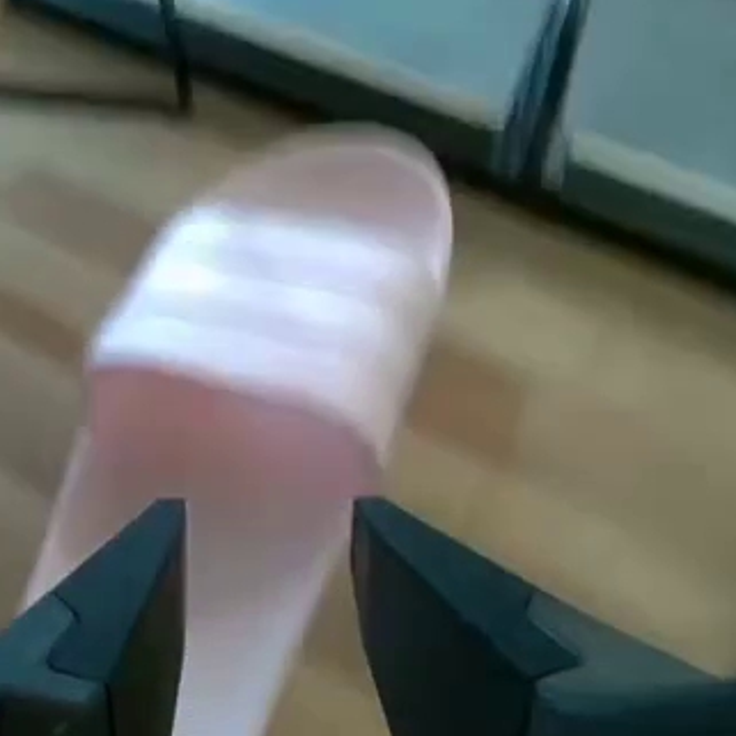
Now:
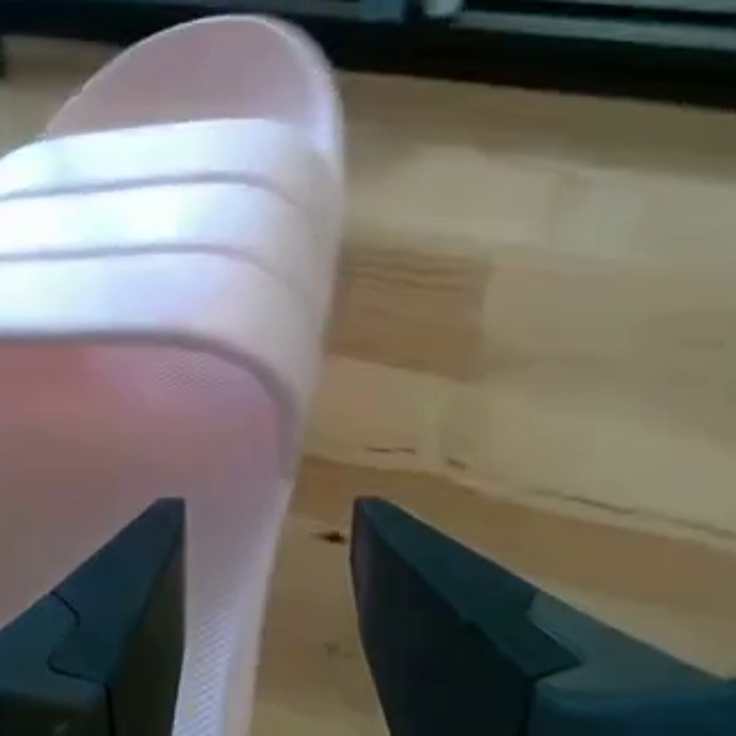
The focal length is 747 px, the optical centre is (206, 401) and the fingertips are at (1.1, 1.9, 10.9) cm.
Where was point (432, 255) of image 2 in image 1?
[492, 366]
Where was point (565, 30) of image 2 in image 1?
[634, 222]
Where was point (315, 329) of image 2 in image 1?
[399, 413]
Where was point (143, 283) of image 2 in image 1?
[282, 350]
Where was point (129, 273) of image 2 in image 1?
[274, 339]
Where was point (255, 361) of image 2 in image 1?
[351, 432]
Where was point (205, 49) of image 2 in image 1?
[362, 167]
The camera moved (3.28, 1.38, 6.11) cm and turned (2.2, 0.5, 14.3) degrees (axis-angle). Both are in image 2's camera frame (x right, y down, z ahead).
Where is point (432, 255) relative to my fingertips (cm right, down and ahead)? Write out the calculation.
Match in image 1: (492, 366)
Lens distortion: small
Without the rotation = (492, 366) rotated by (-2.2, -0.5, -14.3) degrees = (470, 326)
Disparity in y = 326 - 255 = 71 px
Pixels from centre = 326 - 401 = -75 px
Depth = (focal length · move down - pixels from centre · move ahead) / disparity = (747 · 1.38 - (-75) · 6.11) / 71 = (1030.86 - (-458.25)) / 71 = 1489.11 / 71 = 21.0 cm
Right of the camera = (x - centre x) · depth / focal length = (432 - 206) · 21.0 / 747 = 6.4 cm
Down from the camera = (y - centre y) · depth / focal length = (255 - 401) · 21.0 / 747 = -4.1 cm
From the fingertips = (right, down, depth) - fingertips = (6.4, -4.1, 21.0) - (1.1, 1.9, 10.9) = (5.3, -6.0, 10.1) cm
Between the fingers? no
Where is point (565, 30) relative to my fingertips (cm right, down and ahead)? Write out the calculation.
Match in image 1: (634, 222)
Lens distortion: small
Without the rotation = (634, 222) rotated by (-2.2, -0.5, -14.3) degrees = (568, 155)
Disparity in y = 155 - 30 = 125 px
Pixels from centre = 155 - 401 = -246 px
Depth = (focal length · move down - pixels from centre · move ahead) / disparity = (747 · 1.38 - (-246) · 6.11) / 125 = (1030.86 - (-1503.06)) / 125 = 2533.92 / 125 = 20.3 cm
Right of the camera = (x - centre x) · depth / focal length = (565 - 206) · 20.3 / 747 = 9.8 cm
Down from the camera = (y - centre y) · depth / focal length = (30 - 401) · 20.3 / 747 = -10.1 cm
From the fingertips = (right, down, depth) - fingertips = (9.8, -10.1, 20.3) - (1.1, 1.9, 10.9) = (8.7, -12.0, 9.4) cm
Between the fingers? no
